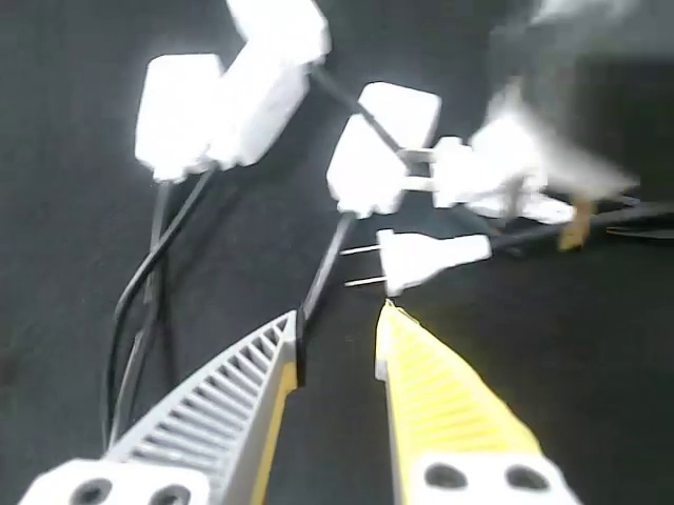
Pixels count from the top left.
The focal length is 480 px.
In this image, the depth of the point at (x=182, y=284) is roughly 19.6 centimetres.
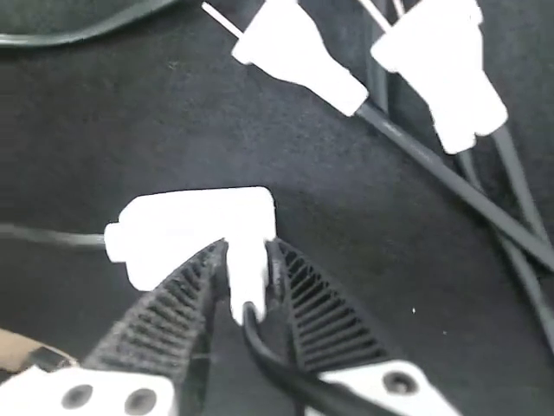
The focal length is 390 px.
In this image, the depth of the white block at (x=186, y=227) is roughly 13.4 centimetres.
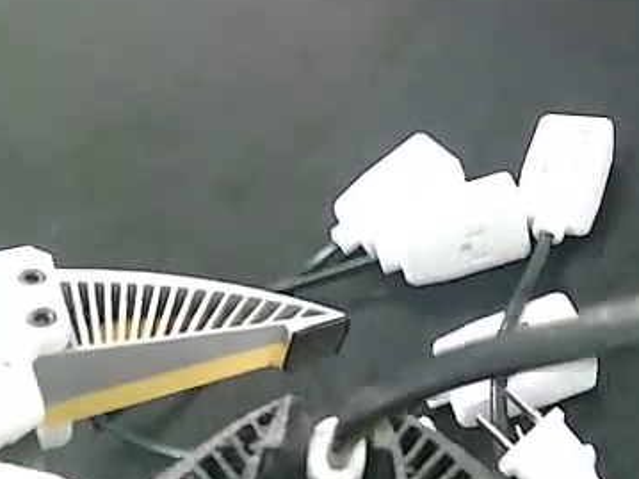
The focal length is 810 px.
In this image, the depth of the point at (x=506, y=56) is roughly 35.0 centimetres.
